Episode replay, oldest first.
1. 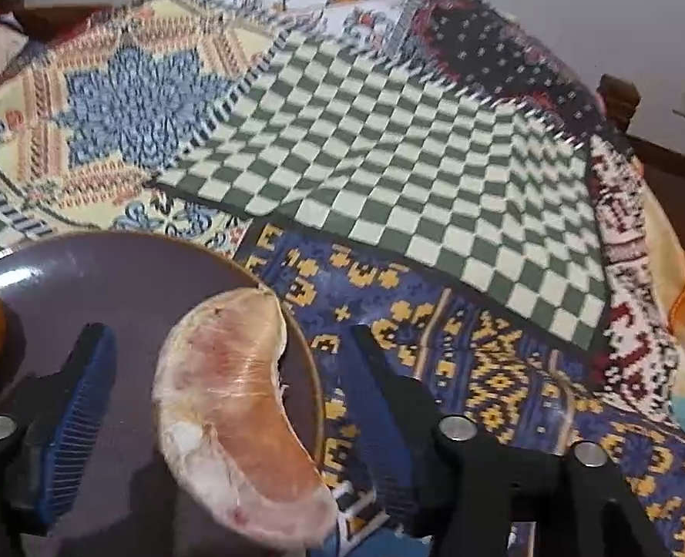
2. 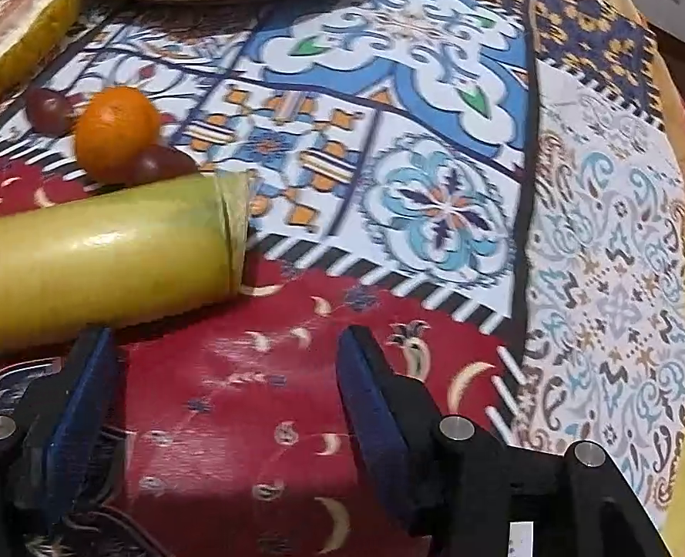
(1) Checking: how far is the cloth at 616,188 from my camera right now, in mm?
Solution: about 200 mm
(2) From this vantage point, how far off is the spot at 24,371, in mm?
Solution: about 108 mm
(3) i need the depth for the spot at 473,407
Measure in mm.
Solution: about 131 mm
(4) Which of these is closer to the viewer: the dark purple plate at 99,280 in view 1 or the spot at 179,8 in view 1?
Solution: the dark purple plate at 99,280 in view 1
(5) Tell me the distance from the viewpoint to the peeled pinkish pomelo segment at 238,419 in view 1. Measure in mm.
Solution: about 145 mm
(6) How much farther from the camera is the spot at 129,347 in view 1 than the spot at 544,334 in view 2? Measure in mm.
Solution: 26 mm
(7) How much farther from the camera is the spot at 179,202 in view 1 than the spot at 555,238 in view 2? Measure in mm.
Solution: 63 mm
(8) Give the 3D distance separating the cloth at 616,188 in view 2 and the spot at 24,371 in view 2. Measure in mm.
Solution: about 247 mm
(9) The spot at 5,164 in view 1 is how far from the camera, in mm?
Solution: about 227 mm
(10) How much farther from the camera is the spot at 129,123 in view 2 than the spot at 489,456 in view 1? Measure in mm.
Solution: 54 mm
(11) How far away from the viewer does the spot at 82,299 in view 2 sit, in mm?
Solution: about 105 mm
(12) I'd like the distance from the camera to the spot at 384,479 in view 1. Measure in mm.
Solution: about 88 mm
